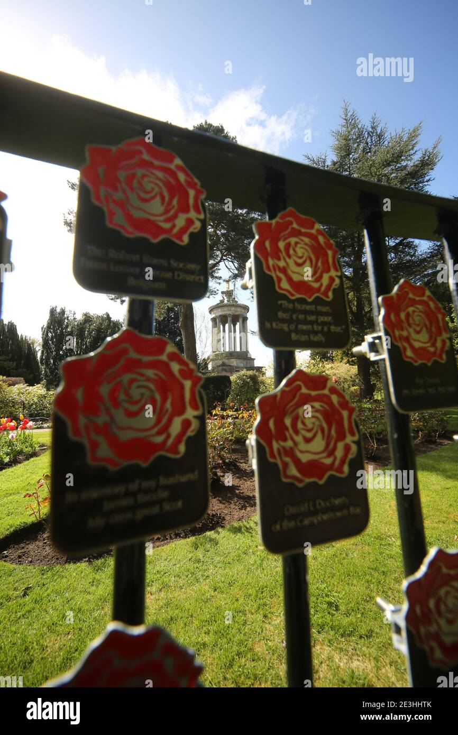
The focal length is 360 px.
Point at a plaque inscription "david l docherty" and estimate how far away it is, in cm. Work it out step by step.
Location: (308, 465)
Edge pixels: (303, 371), (311, 544)
Span in the image = sqrt((311 - 303)^2 + (544 - 371)^2) = 173 px
Actual span ≈ 12.5 cm
Distance = focal length * actual span / span in the image = 360 * 12.5 / 173 = 26.0 cm
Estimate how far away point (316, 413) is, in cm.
26.6
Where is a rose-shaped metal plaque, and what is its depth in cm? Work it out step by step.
Location: (128, 443)
Edge pixels: (108, 544), (145, 337)
Span in the image = sqrt((145 - 108)^2 + (544 - 337)^2) = 210 px
Actual span ≈ 12.5 cm
Distance = focal length * actual span / span in the image = 360 * 12.5 / 210 = 21.4 cm
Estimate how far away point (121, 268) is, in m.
0.233
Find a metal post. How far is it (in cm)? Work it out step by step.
Location: (290, 561)
Edge pixels: (268, 175), (301, 686)
Span in the image = sqrt((301 - 268)^2 + (686 - 175)^2) = 512 px
Actual span ≈ 36.2 cm
Distance = focal length * actual span / span in the image = 360 * 36.2 / 512 = 25.5 cm
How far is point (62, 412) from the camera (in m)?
0.202
